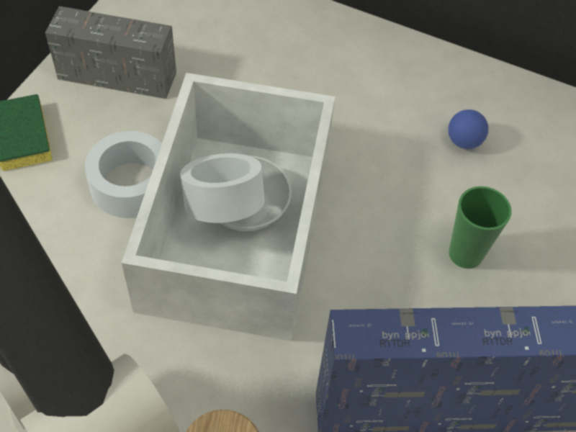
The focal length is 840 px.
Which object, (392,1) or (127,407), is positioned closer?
(127,407)

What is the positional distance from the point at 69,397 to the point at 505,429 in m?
0.552

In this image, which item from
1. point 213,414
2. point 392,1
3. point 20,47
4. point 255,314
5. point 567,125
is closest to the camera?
point 213,414

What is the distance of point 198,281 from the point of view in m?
0.946

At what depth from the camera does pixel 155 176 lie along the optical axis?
1.013 m

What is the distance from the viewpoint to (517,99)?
50.06 inches

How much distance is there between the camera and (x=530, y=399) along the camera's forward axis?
892 mm

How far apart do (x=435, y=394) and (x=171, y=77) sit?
0.634 metres

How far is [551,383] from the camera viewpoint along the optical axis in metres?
0.857

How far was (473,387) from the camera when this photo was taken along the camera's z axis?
0.856 meters

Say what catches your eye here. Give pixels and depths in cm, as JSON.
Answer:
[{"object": "box", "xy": [112, 52], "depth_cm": 118.2}, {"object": "cup", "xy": [482, 214], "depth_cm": 107.4}]

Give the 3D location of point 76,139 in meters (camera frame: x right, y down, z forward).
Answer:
(-0.301, -0.109, 1.193)

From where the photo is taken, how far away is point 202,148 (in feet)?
3.901

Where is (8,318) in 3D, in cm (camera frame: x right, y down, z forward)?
(-20.1, 7.4, 60.3)

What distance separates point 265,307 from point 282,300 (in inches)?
1.18

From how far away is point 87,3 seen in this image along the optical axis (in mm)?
1624

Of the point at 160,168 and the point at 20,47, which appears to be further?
the point at 20,47

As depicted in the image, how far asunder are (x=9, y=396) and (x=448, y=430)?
19.00 inches
